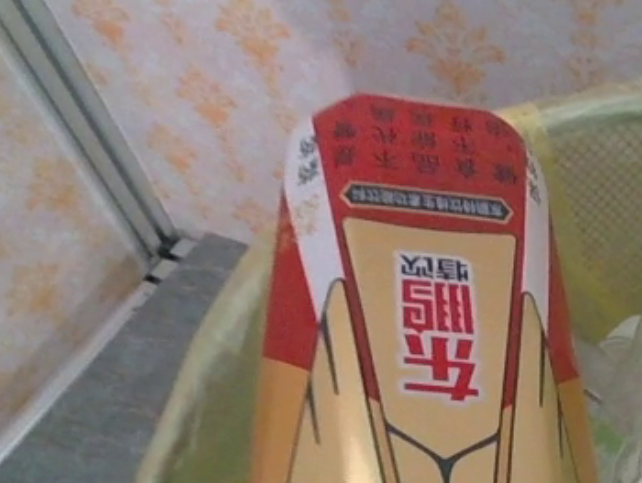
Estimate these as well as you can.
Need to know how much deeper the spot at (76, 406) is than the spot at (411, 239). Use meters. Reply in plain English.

Subtracting the depth of the spot at (411, 239) from that of the spot at (76, 406) gives 0.438 metres.

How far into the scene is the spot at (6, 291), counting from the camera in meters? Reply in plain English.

The spot at (6, 291) lies at roughly 0.631 metres from the camera.

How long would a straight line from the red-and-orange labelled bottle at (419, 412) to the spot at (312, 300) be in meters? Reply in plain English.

The direct distance between the red-and-orange labelled bottle at (419, 412) and the spot at (312, 300) works out to 0.032 metres.

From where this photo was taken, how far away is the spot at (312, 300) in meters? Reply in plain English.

The camera is separated from the spot at (312, 300) by 0.136 metres.

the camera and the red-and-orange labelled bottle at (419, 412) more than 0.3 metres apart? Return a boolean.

false

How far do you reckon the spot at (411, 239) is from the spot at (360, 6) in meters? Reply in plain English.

The vector from the spot at (411, 239) to the spot at (360, 6) has a length of 0.287 metres.

